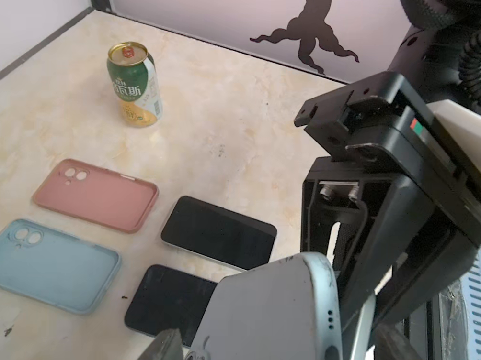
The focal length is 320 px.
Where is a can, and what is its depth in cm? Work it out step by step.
Location: (132, 68)
Opposite edges: (114, 90), (157, 77)
Span in pixels = √((157 - 114)² + (90 - 77)²) = 45 px
Physical span ≈ 6.3 cm
Distance from the camera = focal length × physical span / span in pixels = 320 × 6.3 / 45 = 44.8 cm
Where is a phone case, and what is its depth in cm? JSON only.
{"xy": [45, 265], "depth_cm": 38.5}
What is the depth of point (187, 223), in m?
0.436
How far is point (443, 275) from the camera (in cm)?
13.4
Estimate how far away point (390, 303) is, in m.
0.132
